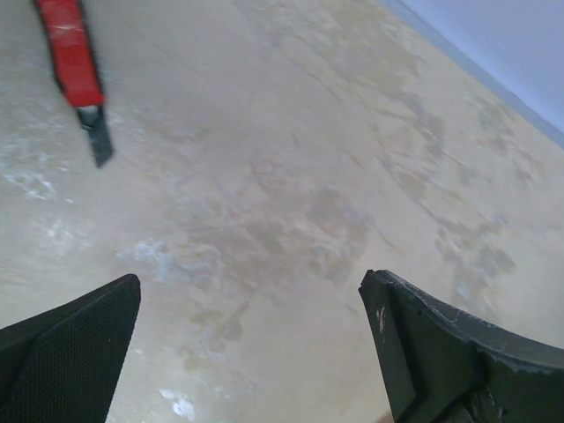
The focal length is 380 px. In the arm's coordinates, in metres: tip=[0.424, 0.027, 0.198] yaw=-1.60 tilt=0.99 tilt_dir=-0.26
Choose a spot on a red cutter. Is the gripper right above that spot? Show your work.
Red cutter: pixel (75, 62)
Spot straight below the gripper: (193, 265)
Gap right in the picture ≈ -0.096 m
Gap up in the picture ≈ 0.151 m
Picture right, in the arm's axes = (cos(yaw), sin(yaw)) = (cos(-1.60), sin(-1.60)) = (-0.029, -1.000)
Picture up, in the arm's axes = (-sin(yaw), cos(yaw)) = (1.000, -0.029)
Move = gap right × picture right + gap up × picture up = -0.096 × (-0.029, -1.000) + 0.151 × (1.000, -0.029) = (0.154, 0.092) m
Target = tip + move = (0.424, 0.027) + (0.154, 0.092) = (0.578, 0.119) m
Distance to move = √(0.154² + 0.092²) = 0.179 m
Lined up (within 0.02 m)? 0.179 ≥ 0.02, so no
